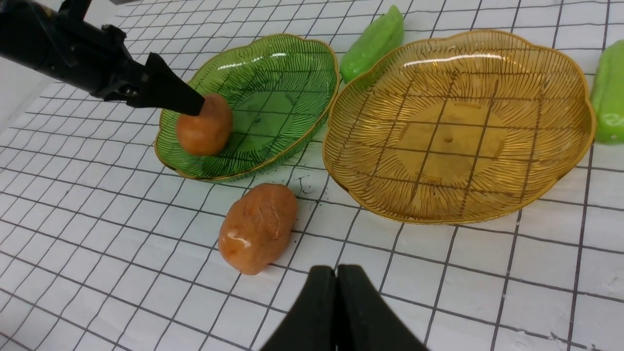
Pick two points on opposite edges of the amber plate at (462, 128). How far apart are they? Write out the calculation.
True size ≈ 24.6 cm
Edges: (323, 154), (589, 104)
Size in the image = √((589 - 323)² + (154 - 104)²) = 271 px
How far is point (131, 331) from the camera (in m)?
0.457
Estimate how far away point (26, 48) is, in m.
0.364
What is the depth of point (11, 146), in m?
0.813
